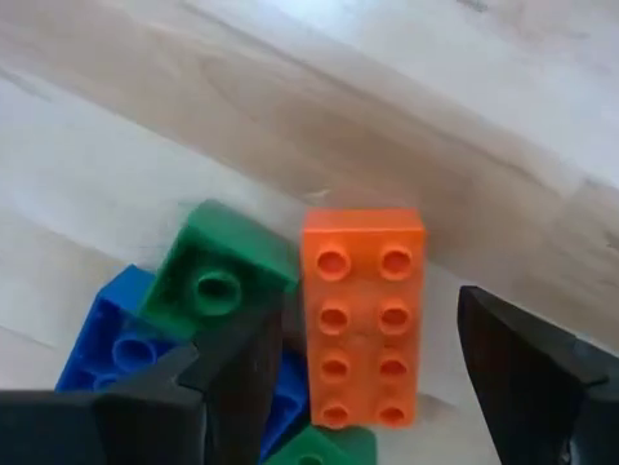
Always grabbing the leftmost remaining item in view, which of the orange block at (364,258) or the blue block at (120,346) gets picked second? The orange block.
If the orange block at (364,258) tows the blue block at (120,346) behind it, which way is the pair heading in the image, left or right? Right.
